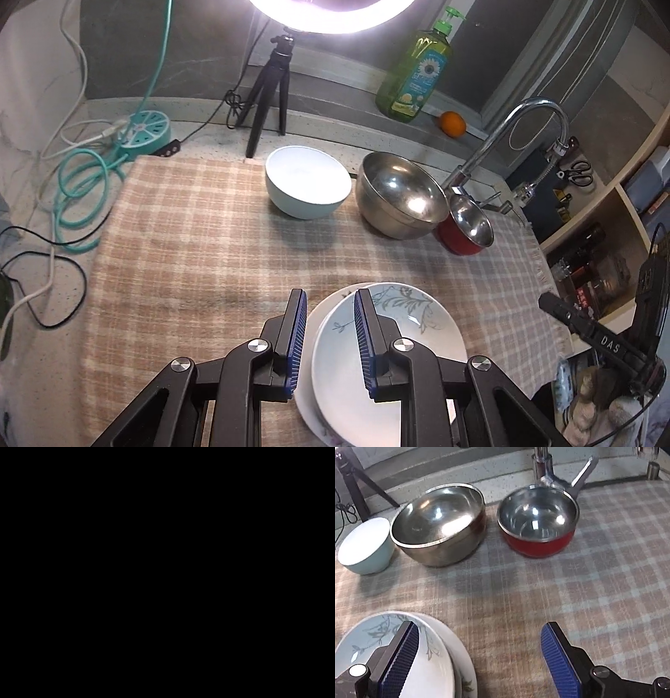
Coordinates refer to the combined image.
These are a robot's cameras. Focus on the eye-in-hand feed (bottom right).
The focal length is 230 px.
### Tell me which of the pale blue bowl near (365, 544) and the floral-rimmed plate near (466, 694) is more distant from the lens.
the pale blue bowl

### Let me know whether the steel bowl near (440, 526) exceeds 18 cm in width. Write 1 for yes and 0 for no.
0

